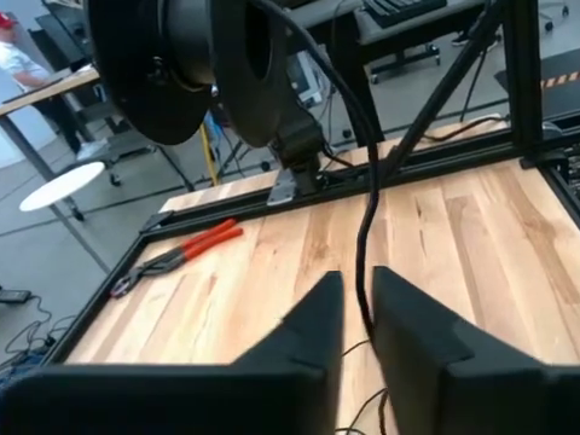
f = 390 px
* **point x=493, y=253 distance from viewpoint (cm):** 46.7
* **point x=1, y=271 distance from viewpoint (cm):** 324.0
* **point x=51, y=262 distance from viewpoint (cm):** 303.2
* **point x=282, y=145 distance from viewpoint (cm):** 66.4
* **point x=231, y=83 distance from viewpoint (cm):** 12.4
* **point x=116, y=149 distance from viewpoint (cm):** 357.5
